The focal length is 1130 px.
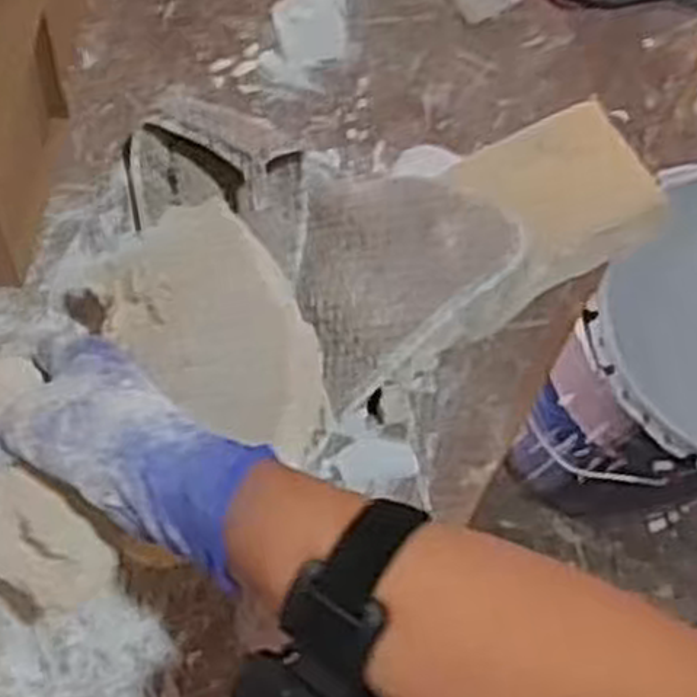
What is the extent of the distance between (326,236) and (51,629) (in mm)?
249

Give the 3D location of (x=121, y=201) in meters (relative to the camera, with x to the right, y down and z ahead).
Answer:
(-0.130, -0.084, 0.641)

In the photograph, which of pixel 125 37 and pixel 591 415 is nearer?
pixel 125 37

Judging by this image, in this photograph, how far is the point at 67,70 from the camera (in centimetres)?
66.7

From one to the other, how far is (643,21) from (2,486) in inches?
19.04

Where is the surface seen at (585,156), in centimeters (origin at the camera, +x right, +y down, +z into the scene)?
(12.3, -10.0, 63.1)

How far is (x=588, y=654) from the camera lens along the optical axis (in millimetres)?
349

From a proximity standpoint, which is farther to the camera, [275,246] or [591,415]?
[591,415]

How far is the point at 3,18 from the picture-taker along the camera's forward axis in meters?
0.53

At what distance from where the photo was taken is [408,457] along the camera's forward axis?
0.60 m

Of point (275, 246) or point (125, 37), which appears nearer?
point (275, 246)

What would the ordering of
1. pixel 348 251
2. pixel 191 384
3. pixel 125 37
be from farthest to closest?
1. pixel 125 37
2. pixel 348 251
3. pixel 191 384

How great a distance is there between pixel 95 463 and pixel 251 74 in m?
0.34

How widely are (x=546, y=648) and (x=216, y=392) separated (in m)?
0.21

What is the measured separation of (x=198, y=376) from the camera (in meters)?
0.52

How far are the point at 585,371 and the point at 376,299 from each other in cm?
54.8

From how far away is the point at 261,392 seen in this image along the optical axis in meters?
0.50

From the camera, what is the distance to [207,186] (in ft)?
2.04

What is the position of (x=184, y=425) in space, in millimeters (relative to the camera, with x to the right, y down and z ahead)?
(-63, 29, 424)

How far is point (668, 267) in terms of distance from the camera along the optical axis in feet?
3.72

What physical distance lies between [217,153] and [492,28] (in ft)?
0.70

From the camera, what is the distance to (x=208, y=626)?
1.826 ft

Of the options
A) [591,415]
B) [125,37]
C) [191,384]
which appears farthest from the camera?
[591,415]
